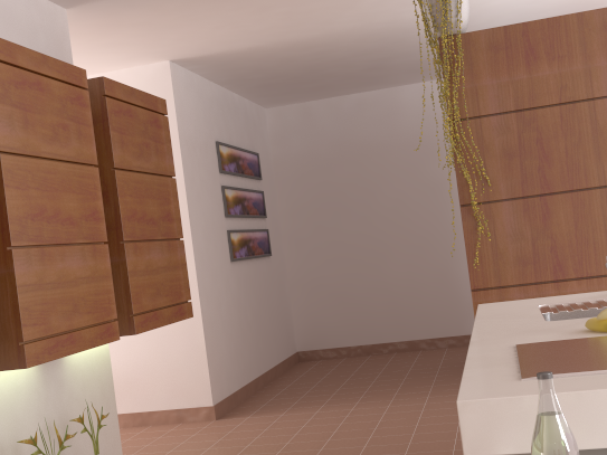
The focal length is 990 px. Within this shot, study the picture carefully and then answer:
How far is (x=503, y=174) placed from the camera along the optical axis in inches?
185

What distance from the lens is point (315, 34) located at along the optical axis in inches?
262

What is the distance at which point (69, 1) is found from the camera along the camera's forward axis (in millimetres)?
5002

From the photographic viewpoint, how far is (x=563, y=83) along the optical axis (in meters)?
4.66

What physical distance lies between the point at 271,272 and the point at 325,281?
0.81 meters

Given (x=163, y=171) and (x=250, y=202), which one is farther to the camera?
(x=250, y=202)

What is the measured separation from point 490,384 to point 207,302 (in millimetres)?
5141

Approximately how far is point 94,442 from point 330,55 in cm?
399

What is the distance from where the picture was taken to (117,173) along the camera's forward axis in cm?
453

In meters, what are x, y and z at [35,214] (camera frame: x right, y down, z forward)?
(-1.00, -0.05, 3.63)

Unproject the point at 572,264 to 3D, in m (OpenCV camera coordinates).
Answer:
(1.22, 0.17, 4.66)

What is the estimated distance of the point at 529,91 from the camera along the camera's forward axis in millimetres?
4688

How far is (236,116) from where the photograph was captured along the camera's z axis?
8506 millimetres

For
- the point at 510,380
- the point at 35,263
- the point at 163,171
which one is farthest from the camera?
the point at 163,171

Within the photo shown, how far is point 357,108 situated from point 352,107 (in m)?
0.04

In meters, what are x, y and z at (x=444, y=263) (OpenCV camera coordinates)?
(1.31, 0.34, 9.44)

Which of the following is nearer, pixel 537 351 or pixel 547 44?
pixel 537 351

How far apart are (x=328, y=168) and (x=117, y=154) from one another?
5.20 m

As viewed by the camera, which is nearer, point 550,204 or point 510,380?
point 510,380

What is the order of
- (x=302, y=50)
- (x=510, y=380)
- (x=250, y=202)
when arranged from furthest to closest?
(x=250, y=202) → (x=302, y=50) → (x=510, y=380)

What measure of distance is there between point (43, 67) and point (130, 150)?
0.92 meters

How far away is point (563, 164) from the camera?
15.3ft

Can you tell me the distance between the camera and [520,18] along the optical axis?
7137 mm
